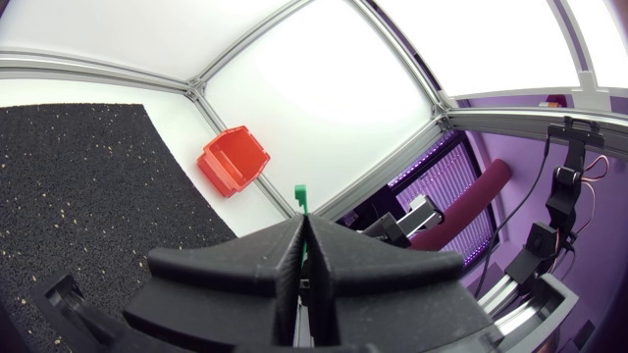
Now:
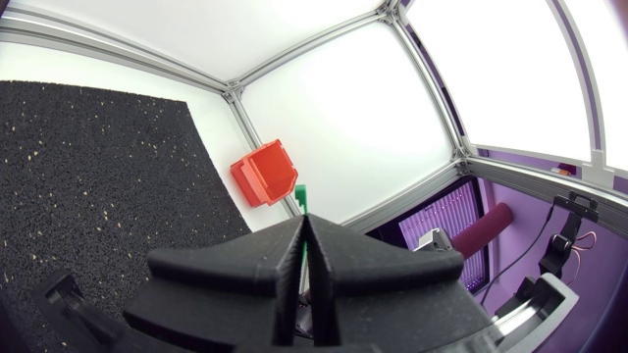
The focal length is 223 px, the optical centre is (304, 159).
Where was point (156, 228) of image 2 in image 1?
[112, 223]
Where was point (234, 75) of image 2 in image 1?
[193, 73]
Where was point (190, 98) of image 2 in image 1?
[150, 101]
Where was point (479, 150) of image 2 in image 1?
[458, 102]
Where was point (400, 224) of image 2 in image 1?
[398, 197]
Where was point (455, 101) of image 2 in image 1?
[424, 57]
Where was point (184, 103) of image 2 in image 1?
[141, 105]
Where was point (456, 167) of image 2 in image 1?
[438, 123]
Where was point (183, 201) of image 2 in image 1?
[140, 196]
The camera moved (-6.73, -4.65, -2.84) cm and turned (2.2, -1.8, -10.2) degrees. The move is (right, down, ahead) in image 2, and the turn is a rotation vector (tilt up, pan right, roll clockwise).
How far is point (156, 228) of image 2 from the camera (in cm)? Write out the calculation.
Same point in image 1: (112, 223)
Lens distortion: too large to triangulate
Depth by eye: about 24.7 cm
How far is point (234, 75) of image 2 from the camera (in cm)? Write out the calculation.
Same point in image 1: (193, 73)
Lens distortion: too large to triangulate
Depth by eye: about 78.2 cm
